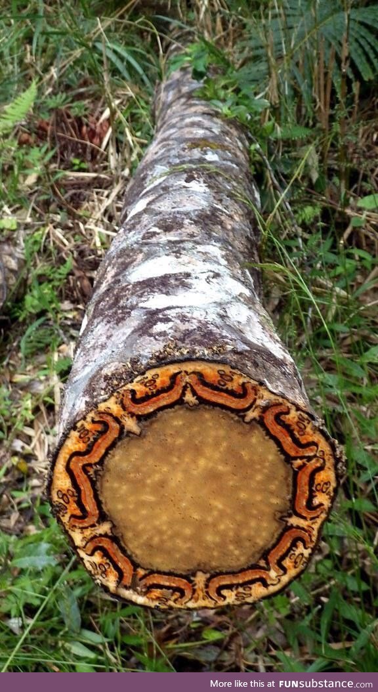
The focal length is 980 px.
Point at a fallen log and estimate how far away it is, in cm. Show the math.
Position in the image: (190, 388)
Endpoints: (182, 68), (194, 604)
Size in the image = √((194 - 182)² + (604 - 68)²) = 536 px
Real size ≈ 48.0 cm
Distance from the camera = focal length × real size / size in the image = 980 × 48.0 / 536 = 87.8 cm
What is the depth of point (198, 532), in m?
0.888
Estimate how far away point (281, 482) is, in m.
0.863
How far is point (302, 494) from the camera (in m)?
0.867
